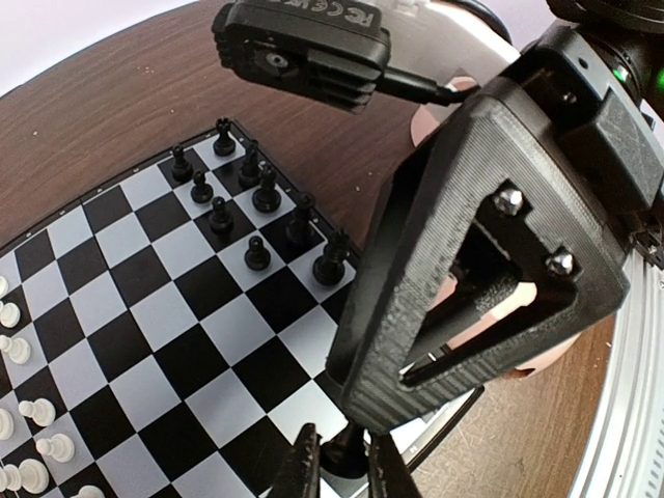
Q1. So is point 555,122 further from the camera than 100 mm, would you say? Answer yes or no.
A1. No.

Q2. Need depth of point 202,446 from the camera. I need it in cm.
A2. 15.1 cm.

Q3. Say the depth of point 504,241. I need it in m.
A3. 0.083 m.

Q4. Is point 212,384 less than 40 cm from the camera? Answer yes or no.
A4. Yes.

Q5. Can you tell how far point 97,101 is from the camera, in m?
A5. 0.276 m.

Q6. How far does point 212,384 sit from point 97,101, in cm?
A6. 31.5 cm.

